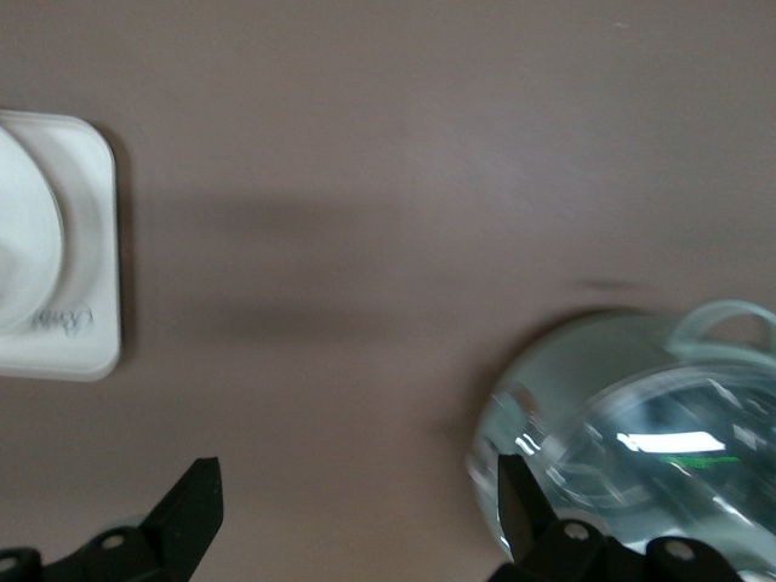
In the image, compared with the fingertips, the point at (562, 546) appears lower.
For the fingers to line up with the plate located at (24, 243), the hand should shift 0.30 m left.
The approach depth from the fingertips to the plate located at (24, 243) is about 0.25 m.
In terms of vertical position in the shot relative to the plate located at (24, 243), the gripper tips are further down.
